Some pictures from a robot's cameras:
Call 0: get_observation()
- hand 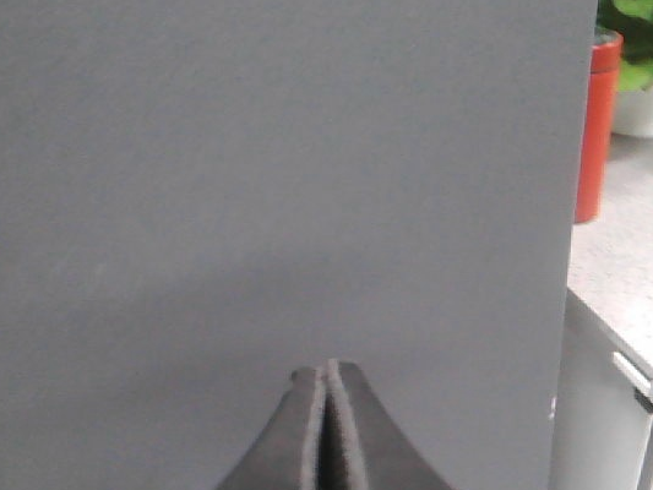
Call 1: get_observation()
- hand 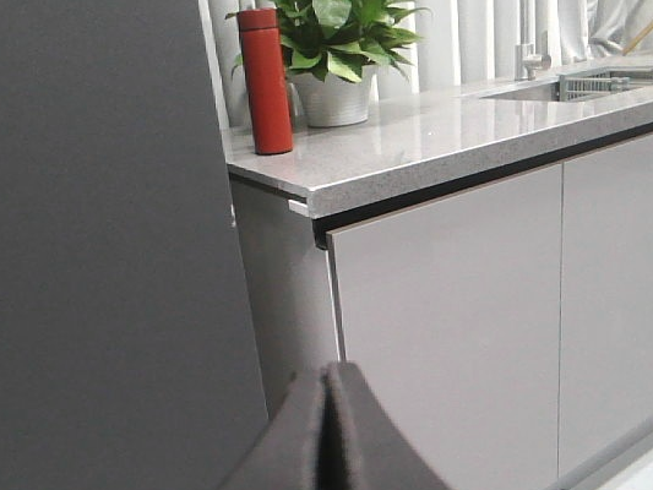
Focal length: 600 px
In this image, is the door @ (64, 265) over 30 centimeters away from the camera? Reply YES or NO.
YES
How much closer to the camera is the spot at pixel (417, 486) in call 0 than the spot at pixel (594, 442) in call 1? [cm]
129.5 centimeters
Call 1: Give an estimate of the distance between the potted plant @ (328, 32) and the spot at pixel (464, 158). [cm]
37.1 centimeters
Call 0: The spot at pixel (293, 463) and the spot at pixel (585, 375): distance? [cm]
61.0 centimeters
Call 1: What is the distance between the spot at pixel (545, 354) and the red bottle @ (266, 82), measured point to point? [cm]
74.2 centimeters
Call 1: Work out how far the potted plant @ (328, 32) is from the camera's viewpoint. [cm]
108.9 centimeters
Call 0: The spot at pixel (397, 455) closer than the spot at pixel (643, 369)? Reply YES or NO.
YES
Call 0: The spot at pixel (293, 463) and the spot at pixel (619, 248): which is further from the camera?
The spot at pixel (619, 248)
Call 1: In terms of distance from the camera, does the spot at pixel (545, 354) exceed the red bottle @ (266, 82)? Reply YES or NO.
YES
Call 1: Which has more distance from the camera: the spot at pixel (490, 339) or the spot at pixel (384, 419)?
The spot at pixel (490, 339)
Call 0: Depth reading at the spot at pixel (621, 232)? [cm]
73.9 centimeters
